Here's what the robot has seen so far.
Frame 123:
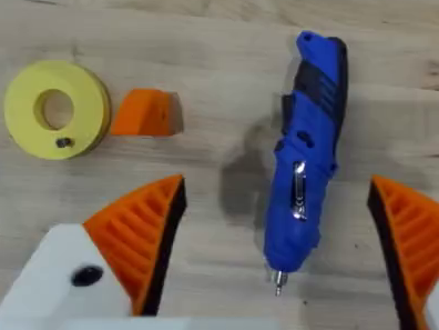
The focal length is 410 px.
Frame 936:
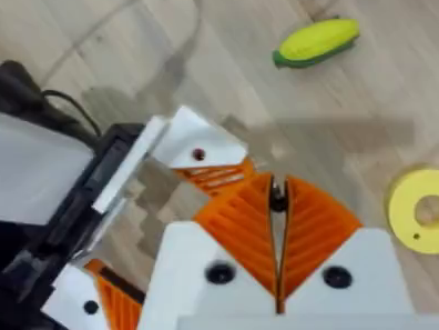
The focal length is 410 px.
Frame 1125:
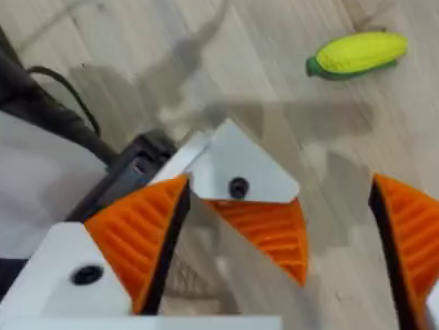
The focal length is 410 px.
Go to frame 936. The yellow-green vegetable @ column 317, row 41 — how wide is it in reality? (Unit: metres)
0.039 m wide.
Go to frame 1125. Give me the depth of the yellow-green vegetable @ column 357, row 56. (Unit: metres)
Maybe 0.348 m.
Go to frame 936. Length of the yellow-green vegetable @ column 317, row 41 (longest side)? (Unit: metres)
I make the yellow-green vegetable @ column 317, row 41 about 0.091 m.
